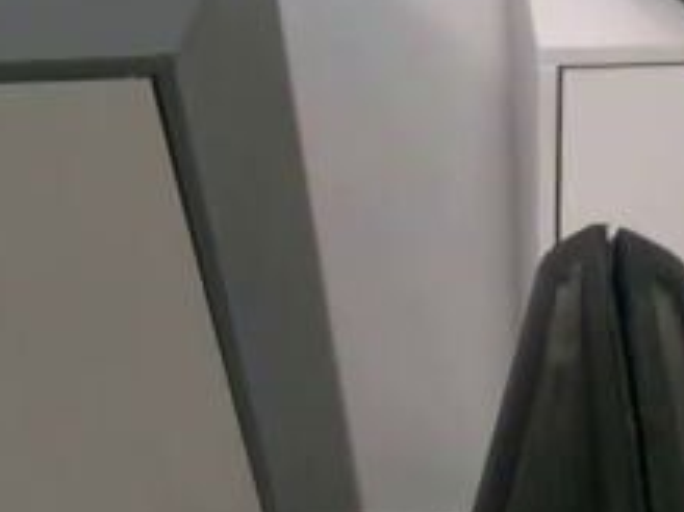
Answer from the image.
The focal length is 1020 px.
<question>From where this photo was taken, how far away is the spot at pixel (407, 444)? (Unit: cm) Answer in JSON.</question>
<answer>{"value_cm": 90.2}</answer>
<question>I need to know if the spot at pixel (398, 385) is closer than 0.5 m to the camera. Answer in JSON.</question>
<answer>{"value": false}</answer>
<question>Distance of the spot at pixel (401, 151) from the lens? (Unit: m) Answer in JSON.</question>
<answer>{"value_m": 0.719}</answer>
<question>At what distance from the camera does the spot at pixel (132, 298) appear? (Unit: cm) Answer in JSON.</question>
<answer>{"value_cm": 49.1}</answer>
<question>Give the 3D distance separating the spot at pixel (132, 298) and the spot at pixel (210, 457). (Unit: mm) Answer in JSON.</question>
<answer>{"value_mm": 108}</answer>
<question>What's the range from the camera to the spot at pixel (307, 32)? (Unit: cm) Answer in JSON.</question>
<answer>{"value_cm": 67.5}</answer>
